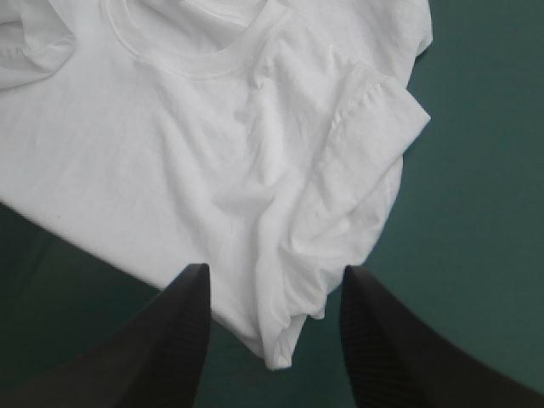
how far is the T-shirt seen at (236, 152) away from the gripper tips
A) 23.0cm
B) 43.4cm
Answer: A
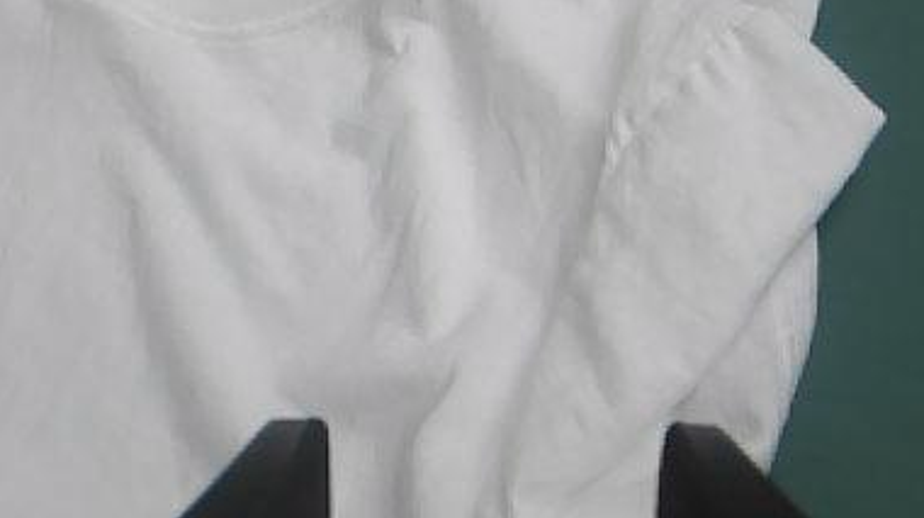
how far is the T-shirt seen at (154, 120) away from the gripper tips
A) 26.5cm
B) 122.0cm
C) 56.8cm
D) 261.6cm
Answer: A
